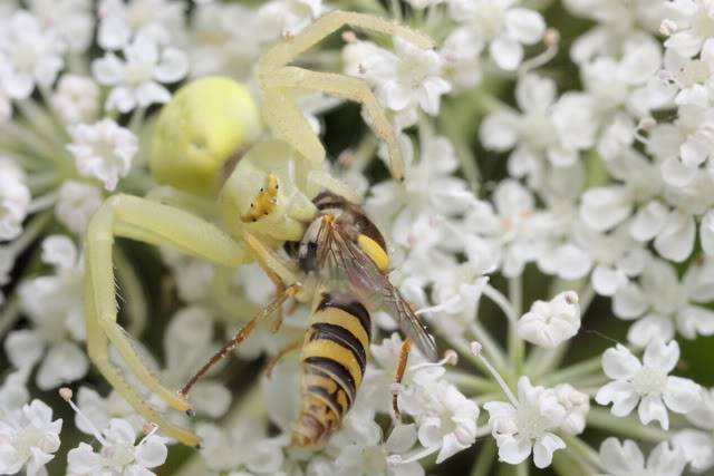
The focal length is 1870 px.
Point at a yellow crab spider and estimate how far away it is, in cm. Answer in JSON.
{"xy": [225, 188], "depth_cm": 6.6}
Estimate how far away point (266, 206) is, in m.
0.064
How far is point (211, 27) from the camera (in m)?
0.076
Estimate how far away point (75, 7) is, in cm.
7.5
